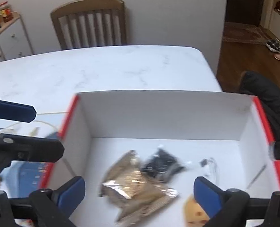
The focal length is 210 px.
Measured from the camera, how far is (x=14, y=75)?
0.599 m

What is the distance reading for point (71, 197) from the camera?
0.347 feet

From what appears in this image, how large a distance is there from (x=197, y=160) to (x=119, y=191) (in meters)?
0.147

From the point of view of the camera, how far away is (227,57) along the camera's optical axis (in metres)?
2.013

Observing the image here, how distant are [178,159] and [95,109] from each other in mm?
159

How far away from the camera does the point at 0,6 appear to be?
39.18 inches

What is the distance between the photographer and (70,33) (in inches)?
48.31

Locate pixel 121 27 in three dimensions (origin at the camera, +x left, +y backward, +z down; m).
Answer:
(0.106, -1.168, -0.508)

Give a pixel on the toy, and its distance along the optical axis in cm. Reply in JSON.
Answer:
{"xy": [192, 213], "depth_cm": 22.1}

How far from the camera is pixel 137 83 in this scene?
501 millimetres

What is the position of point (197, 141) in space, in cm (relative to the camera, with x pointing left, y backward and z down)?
(-10.3, -36.6, 4.9)

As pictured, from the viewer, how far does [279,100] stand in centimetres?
38.3

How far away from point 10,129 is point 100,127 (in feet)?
0.782

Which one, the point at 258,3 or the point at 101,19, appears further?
the point at 258,3

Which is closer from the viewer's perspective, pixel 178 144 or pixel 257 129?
pixel 257 129

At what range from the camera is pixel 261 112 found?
0.264 meters

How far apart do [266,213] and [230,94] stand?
25.3 cm

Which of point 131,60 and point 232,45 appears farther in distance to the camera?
point 232,45
